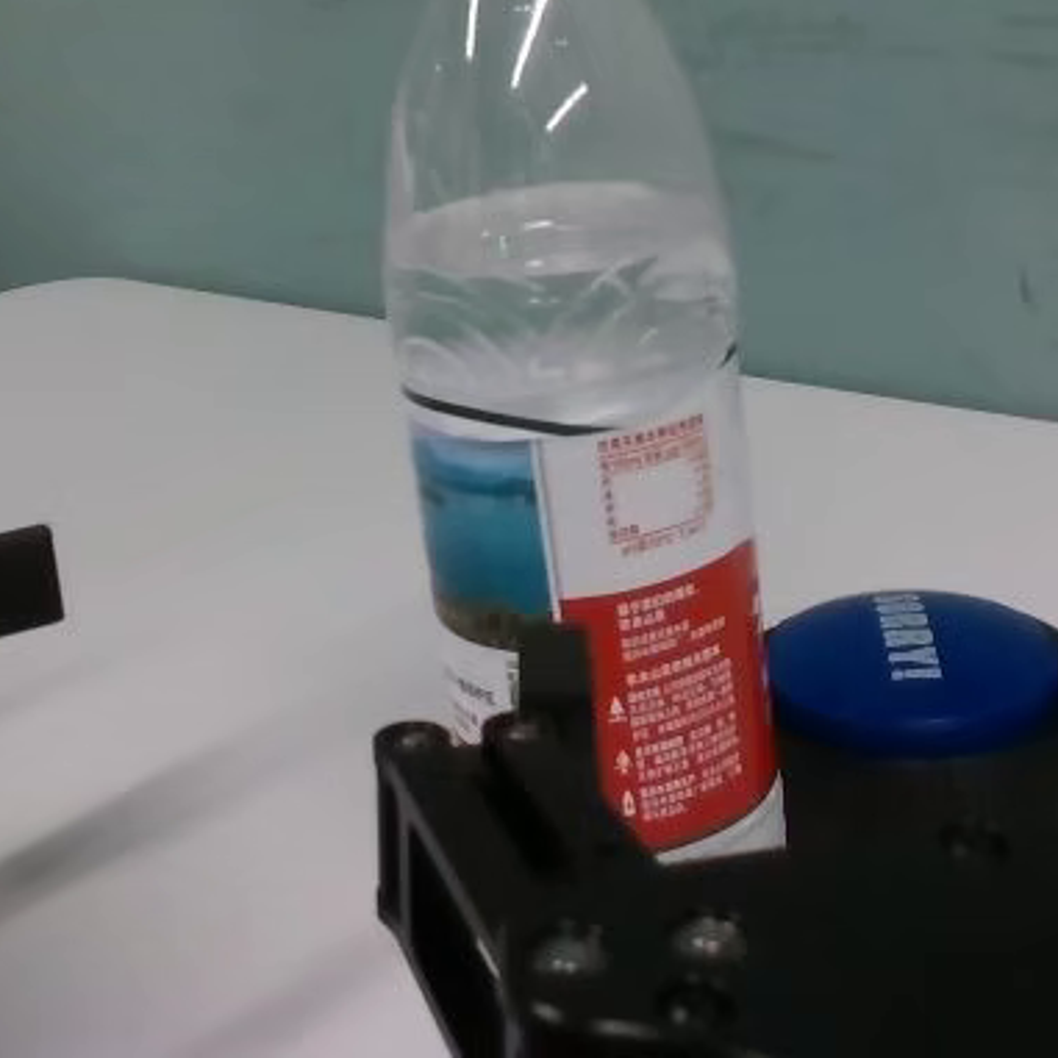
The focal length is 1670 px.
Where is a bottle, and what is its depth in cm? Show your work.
Pixel: (556, 226)
Endpoints: (395, 337), (735, 308)
Size in the image = sqrt((735 - 395)^2 + (337 - 308)^2) = 341 px
Real size ≈ 6.1 cm
Distance from the camera = focal length * real size / size in the image = 1670 * 6.1 / 341 = 29.9 cm
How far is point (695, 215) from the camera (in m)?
0.296
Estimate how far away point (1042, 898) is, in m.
0.114
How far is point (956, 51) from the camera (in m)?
0.581
